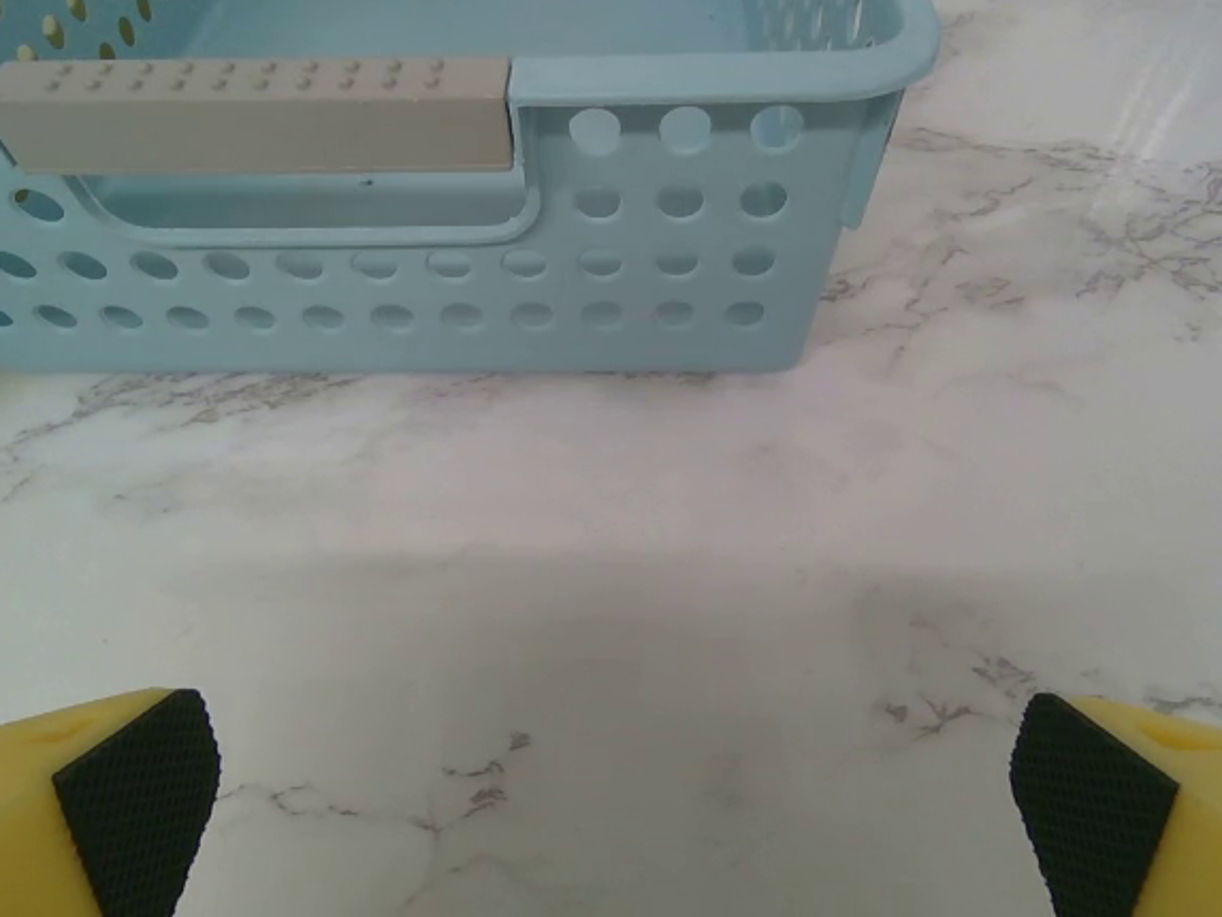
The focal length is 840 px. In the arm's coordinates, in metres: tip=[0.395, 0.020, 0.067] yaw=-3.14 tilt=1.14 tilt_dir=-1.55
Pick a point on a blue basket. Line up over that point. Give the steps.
Blue basket: at (419, 129)
Spot straight below the gripper: (631, 848)
Gap right in the image ≈ -0.029 m
Gap up in the image ≈ 0.080 m
Image right, in the arm's axes = (cos(yaw), sin(yaw)) = (cos(-3.14), sin(-3.14)) = (-1.000, -0.002)
Image up, in the arm's axes = (-sin(yaw), cos(yaw)) = (0.002, -1.000)
Move = gap right * image right + gap up * image up = -0.029 * (-1.000, -0.002) + 0.080 * (0.002, -1.000) = (0.029, -0.080) m
Goal = tip + move = (0.395, 0.020) + (0.029, -0.080) = (0.424, -0.060) m
Length of the move = sqrt(0.029^2 + (-0.080)^2) = 0.085 m
Lined up already (within 0.02 m)? 0.085 >= 0.02, so no
